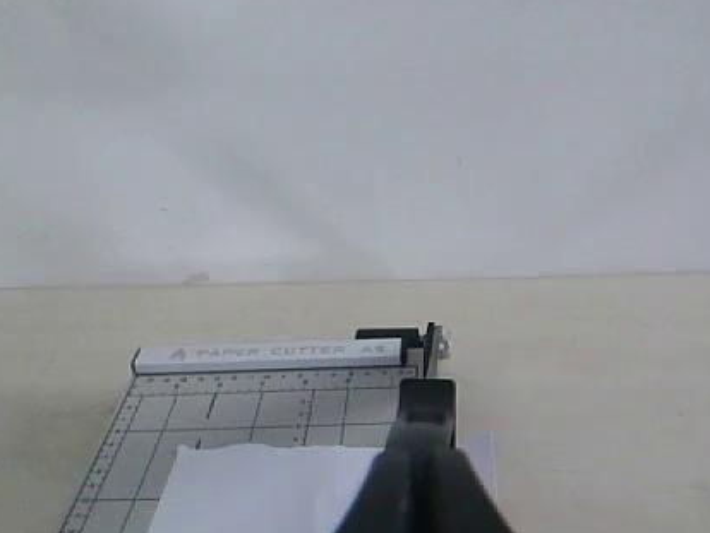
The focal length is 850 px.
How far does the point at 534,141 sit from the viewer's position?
58.0cm

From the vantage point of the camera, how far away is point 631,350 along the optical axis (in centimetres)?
55.1

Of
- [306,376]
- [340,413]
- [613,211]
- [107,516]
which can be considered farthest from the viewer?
[613,211]

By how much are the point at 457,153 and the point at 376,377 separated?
184mm

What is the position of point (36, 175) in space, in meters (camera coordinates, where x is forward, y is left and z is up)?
(0.647, 0.232, 0.067)

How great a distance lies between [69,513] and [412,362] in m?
0.200

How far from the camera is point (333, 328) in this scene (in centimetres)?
60.8

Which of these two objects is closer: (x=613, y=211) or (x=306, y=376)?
(x=306, y=376)

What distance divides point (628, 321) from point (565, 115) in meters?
0.149

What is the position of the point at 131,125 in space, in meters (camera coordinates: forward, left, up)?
(0.615, 0.157, 0.099)

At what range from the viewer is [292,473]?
1.437 feet

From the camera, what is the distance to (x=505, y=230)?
62.3 cm

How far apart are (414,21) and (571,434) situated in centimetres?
27.7

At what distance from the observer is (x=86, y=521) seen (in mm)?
428

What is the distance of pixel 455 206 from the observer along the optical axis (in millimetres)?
616

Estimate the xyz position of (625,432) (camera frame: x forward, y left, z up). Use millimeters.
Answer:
(487, -158, -98)

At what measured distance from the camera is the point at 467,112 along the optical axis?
0.576 metres

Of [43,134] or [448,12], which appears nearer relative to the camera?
[448,12]

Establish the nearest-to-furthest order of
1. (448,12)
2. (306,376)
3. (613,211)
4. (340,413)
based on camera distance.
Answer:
(340,413)
(306,376)
(448,12)
(613,211)

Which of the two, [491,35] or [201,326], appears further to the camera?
[201,326]

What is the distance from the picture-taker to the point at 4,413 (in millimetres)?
566

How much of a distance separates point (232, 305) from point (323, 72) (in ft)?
0.623

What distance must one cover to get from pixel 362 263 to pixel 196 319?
13.1cm
